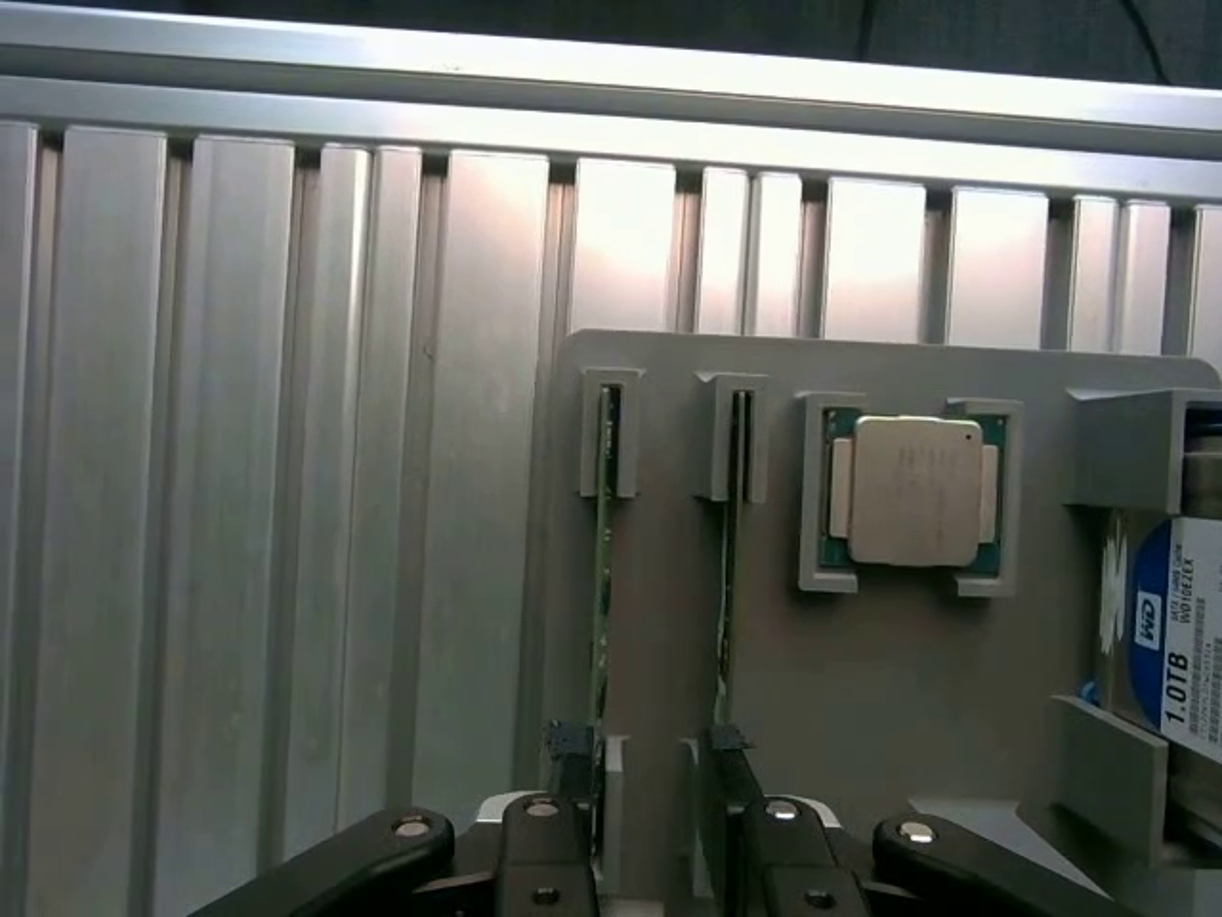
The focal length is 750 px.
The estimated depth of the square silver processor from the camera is twenty-two centimetres.
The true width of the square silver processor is four centimetres.
